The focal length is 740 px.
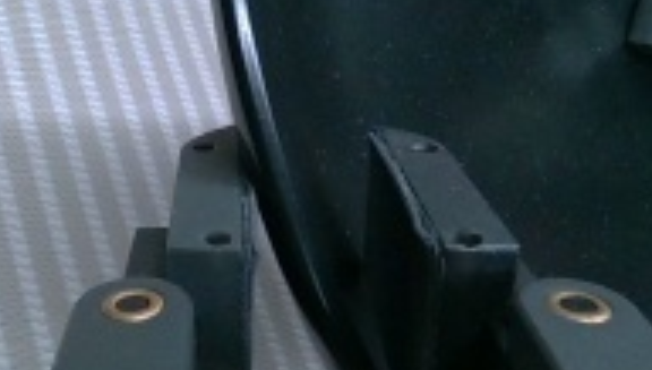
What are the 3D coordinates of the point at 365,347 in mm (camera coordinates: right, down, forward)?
(5, 21, 97)

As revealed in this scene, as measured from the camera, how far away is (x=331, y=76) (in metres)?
0.147

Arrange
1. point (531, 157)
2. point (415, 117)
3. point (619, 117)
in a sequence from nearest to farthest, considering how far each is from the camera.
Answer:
point (415, 117)
point (531, 157)
point (619, 117)

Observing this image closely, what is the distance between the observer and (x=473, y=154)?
17.7cm

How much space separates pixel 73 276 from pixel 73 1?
101mm

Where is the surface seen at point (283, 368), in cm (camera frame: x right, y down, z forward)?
(-1.5, 6.0, 24.4)

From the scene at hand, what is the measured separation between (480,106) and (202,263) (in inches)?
4.82

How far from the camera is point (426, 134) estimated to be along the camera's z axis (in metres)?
0.169

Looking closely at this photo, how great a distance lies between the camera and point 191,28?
282mm

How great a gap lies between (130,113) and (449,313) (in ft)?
0.615

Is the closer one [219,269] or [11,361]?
[219,269]

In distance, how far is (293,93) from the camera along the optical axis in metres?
0.128

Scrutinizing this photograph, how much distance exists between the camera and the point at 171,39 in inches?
10.72

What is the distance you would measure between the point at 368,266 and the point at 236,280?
0.030m

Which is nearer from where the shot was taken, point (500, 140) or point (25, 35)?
point (500, 140)

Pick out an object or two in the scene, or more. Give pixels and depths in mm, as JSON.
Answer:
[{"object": "plate", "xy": [473, 32], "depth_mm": 193}]

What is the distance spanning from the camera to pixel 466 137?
0.177 m

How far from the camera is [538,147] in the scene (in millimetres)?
193
